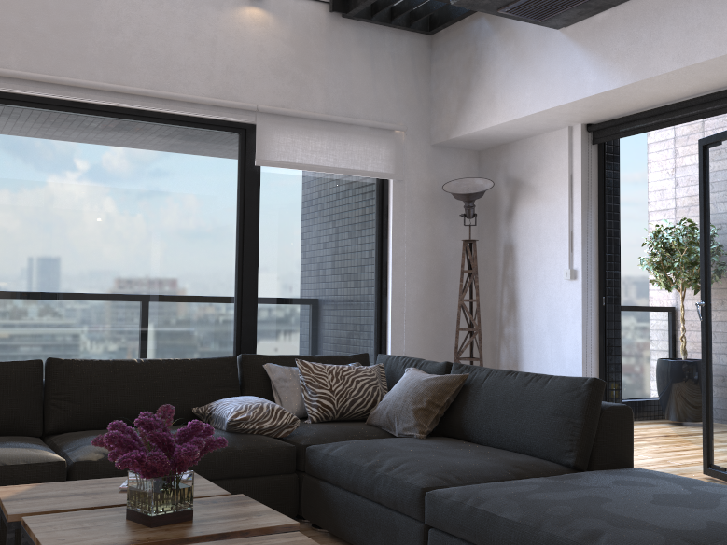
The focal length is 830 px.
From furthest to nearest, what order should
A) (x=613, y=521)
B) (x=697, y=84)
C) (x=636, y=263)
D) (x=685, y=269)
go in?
(x=636, y=263) > (x=685, y=269) > (x=697, y=84) > (x=613, y=521)

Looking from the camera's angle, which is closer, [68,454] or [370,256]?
[68,454]

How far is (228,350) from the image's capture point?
4.87 meters

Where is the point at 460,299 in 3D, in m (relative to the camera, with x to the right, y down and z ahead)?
(0.62, 0.17, 5.31)

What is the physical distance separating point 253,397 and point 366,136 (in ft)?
6.62

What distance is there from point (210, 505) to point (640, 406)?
6.15m

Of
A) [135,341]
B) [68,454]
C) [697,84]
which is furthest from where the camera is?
[135,341]

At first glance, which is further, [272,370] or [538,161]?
[538,161]

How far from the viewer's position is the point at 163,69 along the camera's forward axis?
183 inches

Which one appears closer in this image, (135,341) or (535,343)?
(135,341)

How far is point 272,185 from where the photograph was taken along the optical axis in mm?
5044

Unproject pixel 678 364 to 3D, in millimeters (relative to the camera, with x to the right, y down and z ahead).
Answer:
(2782, 812, 7373)

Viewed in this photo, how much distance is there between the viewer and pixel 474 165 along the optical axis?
568 cm

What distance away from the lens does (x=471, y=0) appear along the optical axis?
405cm

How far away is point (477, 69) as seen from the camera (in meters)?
5.08

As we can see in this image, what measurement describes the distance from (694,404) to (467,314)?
294cm

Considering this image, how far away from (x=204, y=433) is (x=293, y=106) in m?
3.08

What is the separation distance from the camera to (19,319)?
4.32 m

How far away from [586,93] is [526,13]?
0.51 meters

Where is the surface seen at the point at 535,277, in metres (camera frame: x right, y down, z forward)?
(1.07, 0.03, 5.15)

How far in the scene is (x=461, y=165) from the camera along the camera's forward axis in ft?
18.5

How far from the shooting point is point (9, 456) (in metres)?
3.14

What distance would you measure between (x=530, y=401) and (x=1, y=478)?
2.06 m
